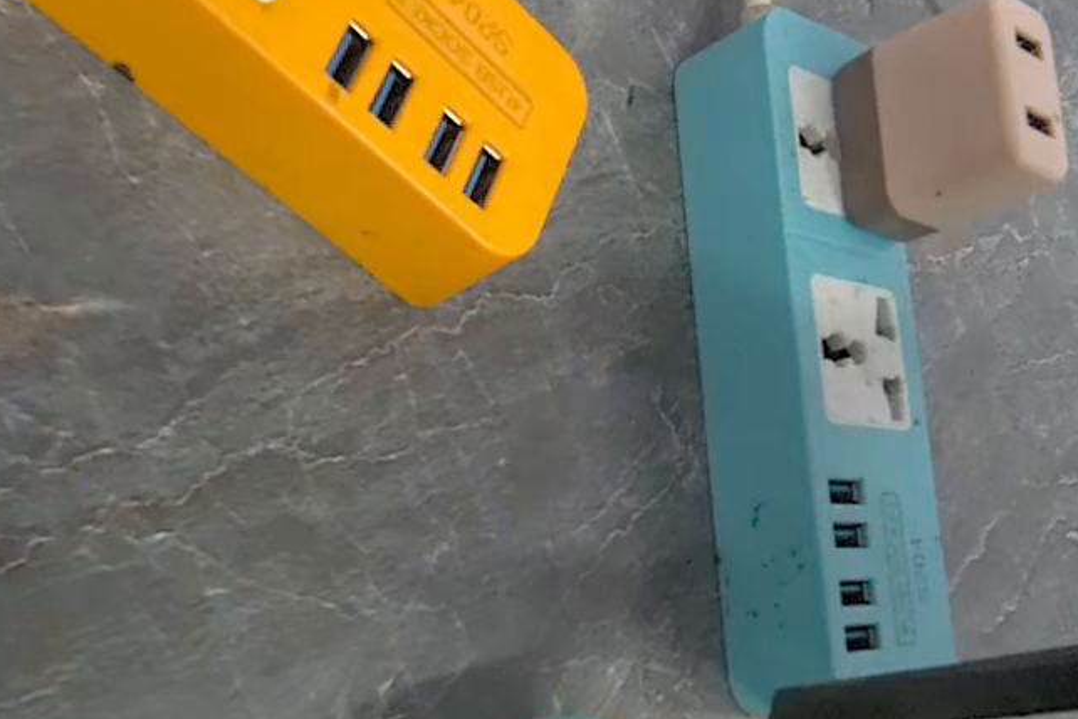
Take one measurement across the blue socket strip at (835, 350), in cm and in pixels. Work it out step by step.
Physical span ≈ 5.5 cm
Edge pixels: (700, 366), (915, 342)
Span in pixels = √((915 - 700)² + (366 - 342)²) = 216 px
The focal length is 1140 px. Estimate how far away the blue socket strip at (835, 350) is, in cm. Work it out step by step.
Depth = focal length · physical span / span in pixels = 1140 · 5.5 / 216 = 29.0 cm
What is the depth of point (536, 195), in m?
0.22
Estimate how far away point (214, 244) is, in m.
0.21
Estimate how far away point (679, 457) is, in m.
0.28
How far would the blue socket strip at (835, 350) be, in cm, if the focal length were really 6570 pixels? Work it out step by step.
Depth = focal length · physical span / span in pixels = 6570 · 5.5 / 216 = 167.3 cm
